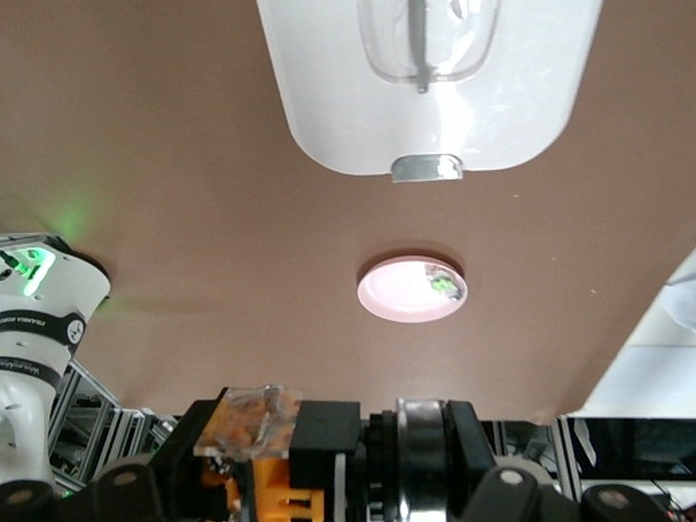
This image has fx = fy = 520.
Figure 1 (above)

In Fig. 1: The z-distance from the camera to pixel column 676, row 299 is 896mm.
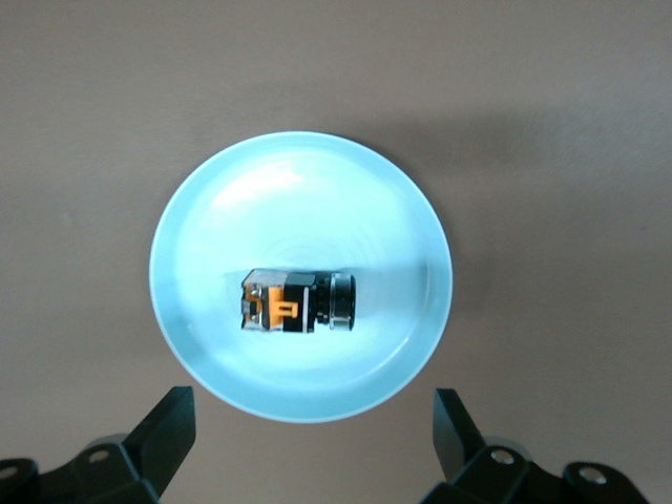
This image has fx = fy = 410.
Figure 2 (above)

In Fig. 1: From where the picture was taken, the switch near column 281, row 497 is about 123mm away.
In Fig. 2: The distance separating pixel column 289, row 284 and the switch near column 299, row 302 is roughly 12mm.
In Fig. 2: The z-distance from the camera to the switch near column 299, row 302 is 231mm.
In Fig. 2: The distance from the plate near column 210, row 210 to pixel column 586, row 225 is 235mm.
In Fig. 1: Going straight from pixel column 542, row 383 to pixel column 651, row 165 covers 685mm.
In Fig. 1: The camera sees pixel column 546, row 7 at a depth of 346mm.
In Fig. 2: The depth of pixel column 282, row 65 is 238mm.
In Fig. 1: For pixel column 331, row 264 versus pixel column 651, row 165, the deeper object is pixel column 331, row 264.
